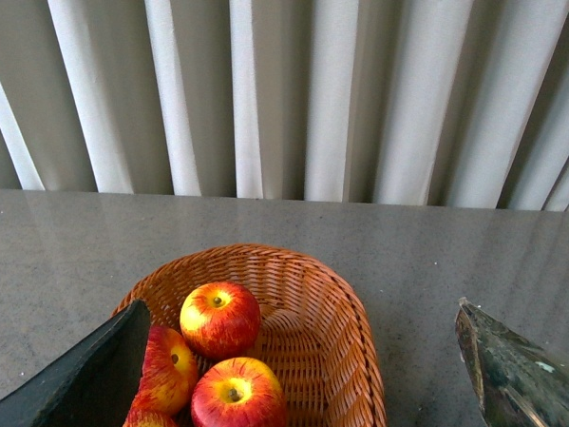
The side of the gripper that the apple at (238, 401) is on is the left.
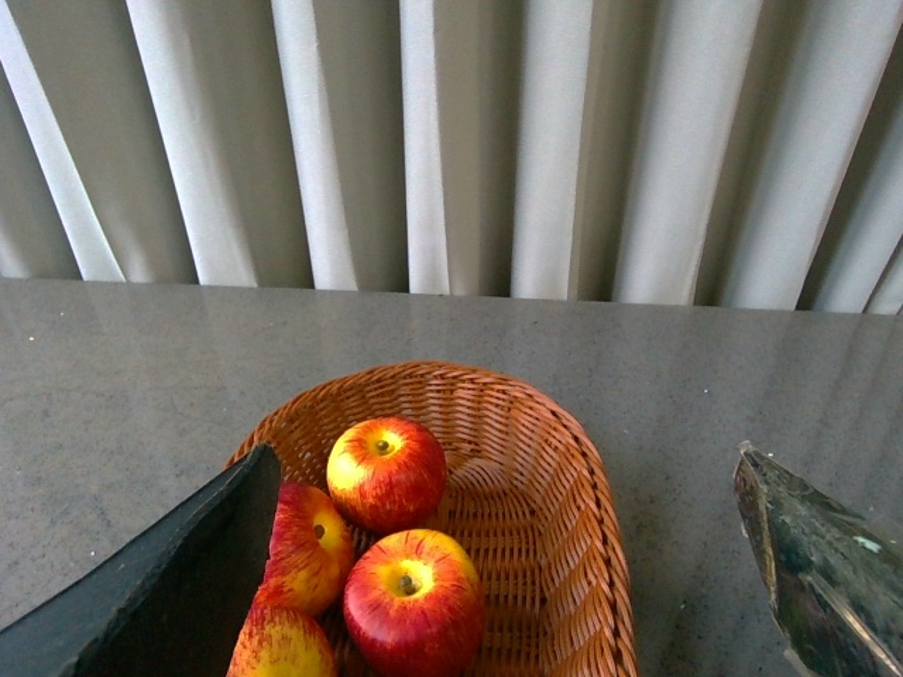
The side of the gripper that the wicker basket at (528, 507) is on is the right.
